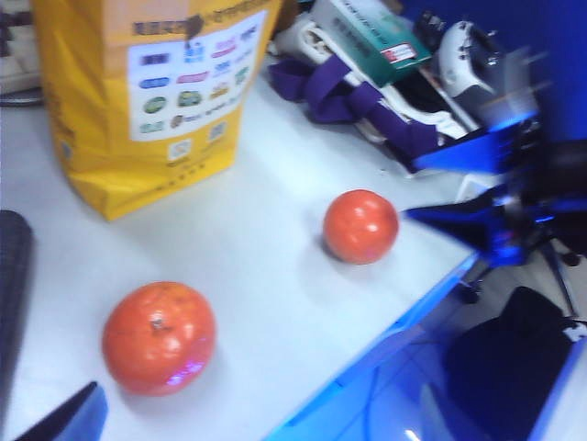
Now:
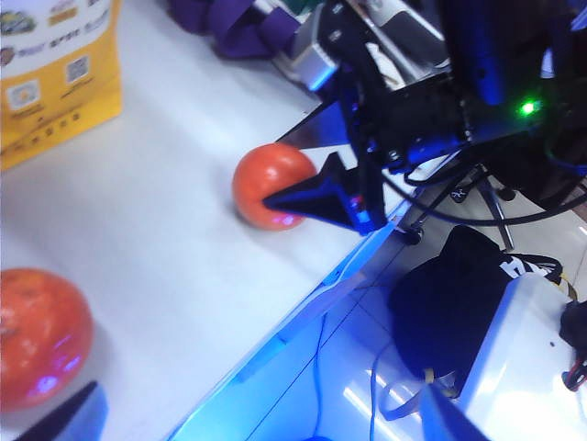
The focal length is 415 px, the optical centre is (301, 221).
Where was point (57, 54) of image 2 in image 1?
[208, 120]
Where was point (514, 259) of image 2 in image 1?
[579, 325]
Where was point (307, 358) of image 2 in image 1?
[358, 410]
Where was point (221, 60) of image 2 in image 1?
[312, 123]
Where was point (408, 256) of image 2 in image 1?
[465, 315]
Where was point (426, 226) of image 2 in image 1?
[485, 285]
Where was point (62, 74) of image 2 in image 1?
[207, 135]
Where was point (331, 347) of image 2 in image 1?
[382, 401]
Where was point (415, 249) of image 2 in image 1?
[473, 308]
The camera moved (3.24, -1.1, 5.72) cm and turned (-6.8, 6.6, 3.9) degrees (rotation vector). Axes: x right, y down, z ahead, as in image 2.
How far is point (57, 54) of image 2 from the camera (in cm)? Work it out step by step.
In image 1: (208, 120)
Lens distortion: small
Without the rotation = (208, 120) rotated by (6.8, -6.6, -3.9) degrees = (143, 70)
Parallax in x = 143 − 57 = 86 px
Pixels from centre = 143 − 301 = -158 px
Depth = (focal length × move right − pixels from centre × move ahead) / parallax = (415 × 3.24 − (-158) × 5.72) / 86 = (1344.6 − (-903.76)) / 86 = 2248.36 / 86 = 26.1 cm
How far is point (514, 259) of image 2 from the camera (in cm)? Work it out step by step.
In image 1: (579, 325)
Lens distortion: small
Without the rotation = (579, 325) rotated by (6.8, -6.6, -3.9) degrees = (514, 253)
Parallax in y = 253 − 259 = -6 px, too small to triangulate
Depth by eye ≈ 108.0 cm
